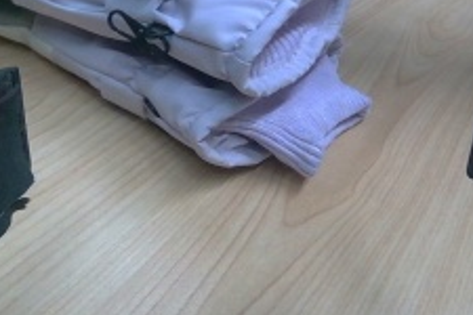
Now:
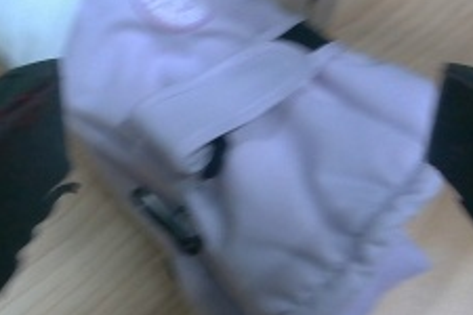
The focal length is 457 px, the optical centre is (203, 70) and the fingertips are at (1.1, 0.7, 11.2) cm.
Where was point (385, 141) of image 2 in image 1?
out of view
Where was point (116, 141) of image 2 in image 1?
[93, 2]
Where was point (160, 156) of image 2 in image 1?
out of view
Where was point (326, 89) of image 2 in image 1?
out of view
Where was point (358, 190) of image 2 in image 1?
out of view
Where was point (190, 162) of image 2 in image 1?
out of view
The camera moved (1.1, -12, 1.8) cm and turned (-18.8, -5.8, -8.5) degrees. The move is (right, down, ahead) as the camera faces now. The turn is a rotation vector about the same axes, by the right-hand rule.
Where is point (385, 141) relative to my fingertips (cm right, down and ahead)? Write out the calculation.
Match in image 1: out of view, so can't triangulate
Depth ≈ 14.4 cm
Right of the camera = (x − centre x) × depth ÷ focal length = (385 − 203) × 14.4 ÷ 457 = 5.7 cm
Down from the camera = (y − centre y) × depth ÷ focal length = (141 − 70) × 14.4 ÷ 457 = 2.2 cm
From the fingertips = (right, down, depth) − fingertips = (5.7, 2.2, 14.4) − (1.1, 0.7, 11.2) = (4.6, 1.5, 3.2) cm
Between the fingers? no
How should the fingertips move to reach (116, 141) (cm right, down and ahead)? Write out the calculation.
Match in image 1: (93, 2)
Lens distortion: small
Without the rotation = (93, 2) rotated by (18.8, 5.8, 8.5) degrees = (155, -176)
Parallax in y = -176 − 141 = -317 px
Pixels from centre = -176 − 70 = -246 px
Depth = (focal length × move down − pixels from centre × move ahead) ÷ parallax = (457 × (-12) − (-246) × 1.8) ÷ (-317) = (-5484 − (-442.8)) ÷ (-317) = -5041.2 ÷ (-317) = 15.9 cm
Right of the camera = (x − centre x) × depth ÷ focal length = (116 − 203) × 15.9 ÷ 457 = -3.0 cm
Down from the camera = (y − centre y) × depth ÷ focal length = (141 − 70) × 15.9 ÷ 457 = 2.5 cm
From the fingertips = (right, down, depth) − fingertips = (-3.0, 2.5, 15.9) − (1.1, 0.7, 11.2) = (-4.1, 1.8, 4.7) cm
Between the fingers? no
